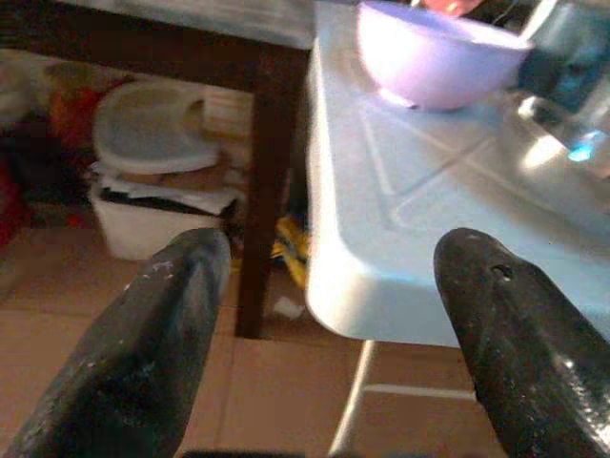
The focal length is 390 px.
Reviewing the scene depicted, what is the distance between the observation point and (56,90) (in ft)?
3.111

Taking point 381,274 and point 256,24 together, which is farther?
point 256,24

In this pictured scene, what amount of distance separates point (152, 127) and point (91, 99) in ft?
0.577

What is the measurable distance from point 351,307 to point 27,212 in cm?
115.7

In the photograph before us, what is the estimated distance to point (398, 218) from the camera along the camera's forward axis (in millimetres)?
192

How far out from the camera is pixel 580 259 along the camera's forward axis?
0.190 metres

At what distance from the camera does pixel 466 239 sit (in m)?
0.094

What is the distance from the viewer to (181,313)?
0.226 ft

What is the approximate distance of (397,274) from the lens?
0.520ft

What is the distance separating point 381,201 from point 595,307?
0.337 feet

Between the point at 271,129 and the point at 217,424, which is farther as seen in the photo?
the point at 217,424

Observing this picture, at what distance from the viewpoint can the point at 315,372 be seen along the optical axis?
0.874 meters

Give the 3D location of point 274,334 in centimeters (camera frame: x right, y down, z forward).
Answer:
(-8.0, 24.7, 92.4)

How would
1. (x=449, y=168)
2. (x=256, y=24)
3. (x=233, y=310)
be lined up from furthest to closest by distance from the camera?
(x=233, y=310) > (x=256, y=24) > (x=449, y=168)

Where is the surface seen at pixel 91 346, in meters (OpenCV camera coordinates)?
(-0.034, 0.018, 0.061)

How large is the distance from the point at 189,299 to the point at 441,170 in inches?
8.13

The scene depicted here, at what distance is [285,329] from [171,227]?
365mm

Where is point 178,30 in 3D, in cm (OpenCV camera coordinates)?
(-15.9, -24.6, 47.2)

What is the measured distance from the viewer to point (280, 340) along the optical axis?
0.916 m

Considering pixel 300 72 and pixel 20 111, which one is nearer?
pixel 300 72

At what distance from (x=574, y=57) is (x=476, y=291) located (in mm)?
328

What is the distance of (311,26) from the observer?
506 millimetres

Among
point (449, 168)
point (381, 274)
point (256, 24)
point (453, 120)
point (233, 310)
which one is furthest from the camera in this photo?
point (233, 310)
